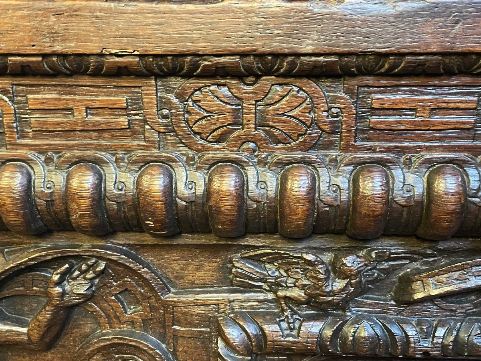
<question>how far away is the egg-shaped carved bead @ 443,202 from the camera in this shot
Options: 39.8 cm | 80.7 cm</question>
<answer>39.8 cm</answer>
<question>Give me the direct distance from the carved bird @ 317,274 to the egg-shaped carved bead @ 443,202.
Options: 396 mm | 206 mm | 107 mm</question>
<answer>107 mm</answer>
